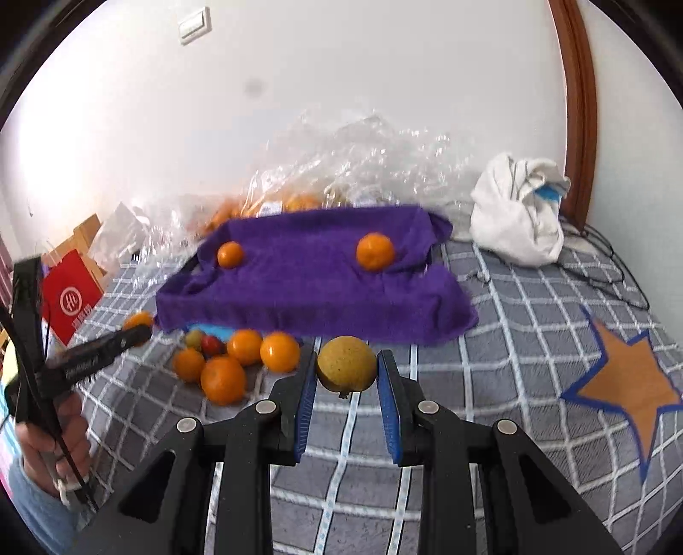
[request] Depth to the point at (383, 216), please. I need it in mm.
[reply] approximately 363mm
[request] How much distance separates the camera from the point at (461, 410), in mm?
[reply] approximately 161mm
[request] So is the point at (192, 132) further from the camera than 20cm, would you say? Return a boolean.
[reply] true
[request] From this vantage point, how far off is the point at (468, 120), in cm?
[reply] approximately 38.9cm
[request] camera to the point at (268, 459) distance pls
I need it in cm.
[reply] approximately 6.1cm
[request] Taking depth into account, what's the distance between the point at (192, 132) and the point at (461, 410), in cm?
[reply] approximately 70.8cm
